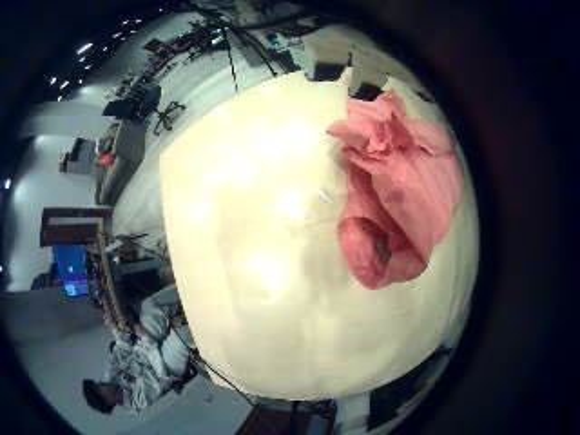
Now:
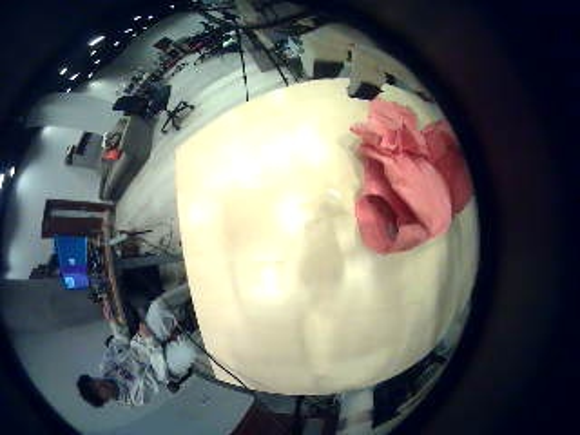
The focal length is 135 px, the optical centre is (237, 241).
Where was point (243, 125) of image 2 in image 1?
[227, 124]
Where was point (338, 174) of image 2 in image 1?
[329, 172]
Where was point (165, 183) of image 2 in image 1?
[160, 186]
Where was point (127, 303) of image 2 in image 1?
[128, 308]
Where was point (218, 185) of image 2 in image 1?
[203, 190]
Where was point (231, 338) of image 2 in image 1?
[226, 344]
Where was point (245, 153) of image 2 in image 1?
[230, 153]
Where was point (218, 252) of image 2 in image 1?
[207, 260]
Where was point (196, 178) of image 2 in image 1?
[182, 183]
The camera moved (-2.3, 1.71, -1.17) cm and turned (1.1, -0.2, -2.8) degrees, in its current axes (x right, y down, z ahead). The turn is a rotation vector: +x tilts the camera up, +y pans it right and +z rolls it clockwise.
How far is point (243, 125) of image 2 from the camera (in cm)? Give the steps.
Match in image 1: (227, 124)
Lens distortion: too large to triangulate
Depth by eye ≈ 25.9 cm
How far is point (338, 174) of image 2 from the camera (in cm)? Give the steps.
Match in image 1: (329, 172)
Lens distortion: too large to triangulate
Depth by eye ≈ 17.8 cm
